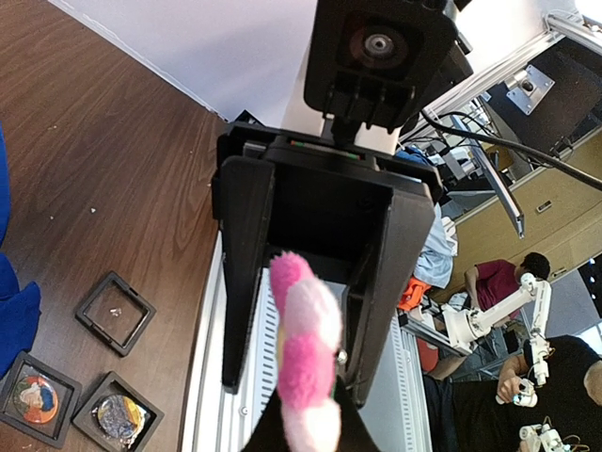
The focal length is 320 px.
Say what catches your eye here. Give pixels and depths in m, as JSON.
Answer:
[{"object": "brooch", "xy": [118, 418], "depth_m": 0.226}]

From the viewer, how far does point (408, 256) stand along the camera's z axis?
0.106 metres

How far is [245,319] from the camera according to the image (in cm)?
9.4

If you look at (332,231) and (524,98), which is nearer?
(332,231)

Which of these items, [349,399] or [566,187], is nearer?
[349,399]

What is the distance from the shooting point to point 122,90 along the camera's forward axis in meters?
0.453

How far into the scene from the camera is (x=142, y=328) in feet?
1.004

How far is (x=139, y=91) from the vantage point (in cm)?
48.4

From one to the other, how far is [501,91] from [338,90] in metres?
0.871

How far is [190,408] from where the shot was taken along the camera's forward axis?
30.1cm

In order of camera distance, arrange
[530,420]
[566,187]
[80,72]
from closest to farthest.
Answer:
[80,72] → [530,420] → [566,187]

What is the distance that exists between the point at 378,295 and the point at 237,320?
0.149 feet

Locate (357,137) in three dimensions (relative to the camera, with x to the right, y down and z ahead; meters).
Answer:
(0.024, -0.045, 0.151)

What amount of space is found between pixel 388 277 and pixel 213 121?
0.597m

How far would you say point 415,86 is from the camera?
0.083 metres

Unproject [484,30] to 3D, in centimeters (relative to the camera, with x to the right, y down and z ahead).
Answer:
(38.9, -44.0, 53.3)

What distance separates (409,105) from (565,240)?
296.9cm

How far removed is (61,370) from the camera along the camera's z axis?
220mm
